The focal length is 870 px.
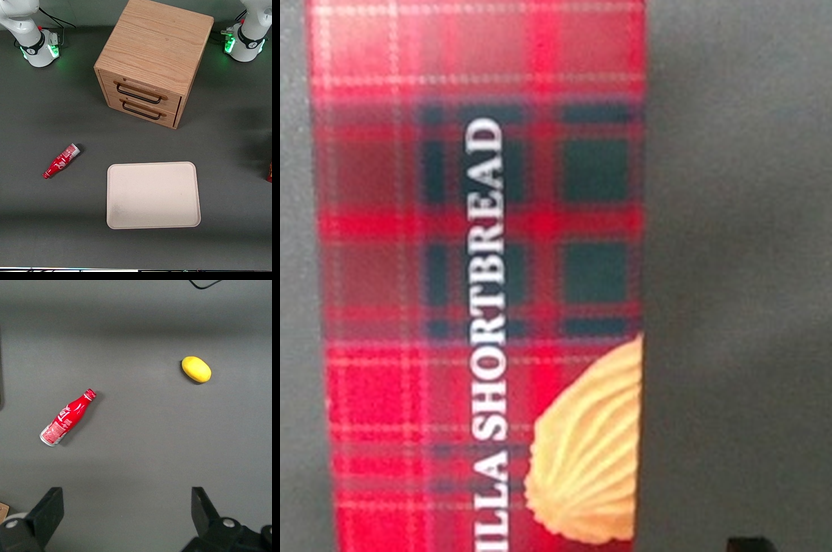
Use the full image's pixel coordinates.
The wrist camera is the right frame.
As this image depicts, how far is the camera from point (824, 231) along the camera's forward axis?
209 mm

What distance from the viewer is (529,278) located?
10.8 centimetres

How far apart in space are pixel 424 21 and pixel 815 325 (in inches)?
5.65

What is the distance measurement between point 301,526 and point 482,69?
0.154m

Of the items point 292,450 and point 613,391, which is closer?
point 613,391

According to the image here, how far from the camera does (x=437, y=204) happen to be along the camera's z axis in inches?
4.14

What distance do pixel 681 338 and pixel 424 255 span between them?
117 mm

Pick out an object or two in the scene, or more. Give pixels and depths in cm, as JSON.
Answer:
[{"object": "red cookie box", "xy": [484, 394], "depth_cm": 11.0}]

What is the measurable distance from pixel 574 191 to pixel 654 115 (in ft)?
0.335

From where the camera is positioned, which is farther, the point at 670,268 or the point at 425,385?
the point at 670,268

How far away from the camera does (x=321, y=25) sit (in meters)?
0.099

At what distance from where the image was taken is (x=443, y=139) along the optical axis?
0.104 metres

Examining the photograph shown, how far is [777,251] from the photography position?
20.9 cm

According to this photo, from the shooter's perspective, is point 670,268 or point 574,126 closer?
point 574,126

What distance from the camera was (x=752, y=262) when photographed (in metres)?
0.209

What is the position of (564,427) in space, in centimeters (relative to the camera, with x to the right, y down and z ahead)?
(0.1, 1.9, 11.2)

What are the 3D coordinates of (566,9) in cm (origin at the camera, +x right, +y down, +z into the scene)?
(0.1, -3.1, 10.1)

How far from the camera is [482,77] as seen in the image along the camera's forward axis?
10.2cm
